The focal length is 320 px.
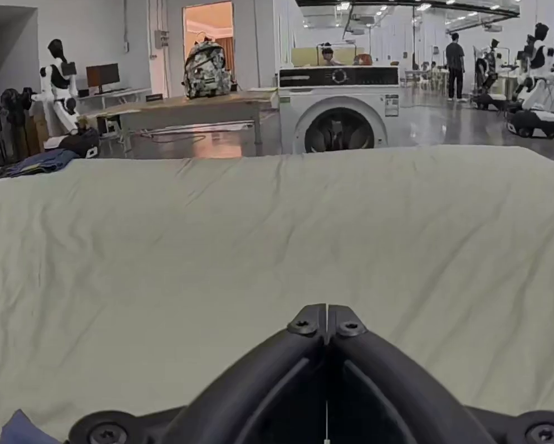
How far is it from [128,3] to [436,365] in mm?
7107

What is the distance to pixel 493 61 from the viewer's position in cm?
473.8

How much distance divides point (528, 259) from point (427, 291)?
0.18 meters

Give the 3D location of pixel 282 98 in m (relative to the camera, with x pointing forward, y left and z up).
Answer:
(1.426, -0.017, 0.583)

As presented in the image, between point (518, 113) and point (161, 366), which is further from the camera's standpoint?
point (518, 113)

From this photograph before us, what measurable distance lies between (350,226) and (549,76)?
4323 mm

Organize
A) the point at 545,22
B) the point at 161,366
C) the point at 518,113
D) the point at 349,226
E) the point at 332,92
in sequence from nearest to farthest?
1. the point at 161,366
2. the point at 349,226
3. the point at 332,92
4. the point at 518,113
5. the point at 545,22

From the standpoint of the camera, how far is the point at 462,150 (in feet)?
2.85

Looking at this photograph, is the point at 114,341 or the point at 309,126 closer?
the point at 114,341

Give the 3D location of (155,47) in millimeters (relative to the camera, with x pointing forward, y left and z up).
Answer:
(5453, 2572, 3346)

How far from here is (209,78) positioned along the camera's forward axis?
1.39 meters

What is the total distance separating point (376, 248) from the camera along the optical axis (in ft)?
1.53

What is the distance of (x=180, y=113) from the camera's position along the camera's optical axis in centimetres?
139.8

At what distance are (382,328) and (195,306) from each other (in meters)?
0.23

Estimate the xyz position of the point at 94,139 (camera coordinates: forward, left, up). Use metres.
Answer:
(3.552, 2.359, 0.941)

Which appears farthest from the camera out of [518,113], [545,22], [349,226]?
[545,22]

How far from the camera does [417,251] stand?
17.48 inches

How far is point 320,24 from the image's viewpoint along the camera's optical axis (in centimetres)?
657.9

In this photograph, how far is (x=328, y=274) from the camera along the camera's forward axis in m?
0.43

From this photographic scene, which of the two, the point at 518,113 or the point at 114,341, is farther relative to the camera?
the point at 518,113

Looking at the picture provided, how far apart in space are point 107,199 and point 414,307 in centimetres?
73.0

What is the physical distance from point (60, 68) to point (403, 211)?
416.5cm

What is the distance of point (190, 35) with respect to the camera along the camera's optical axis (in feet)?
19.83
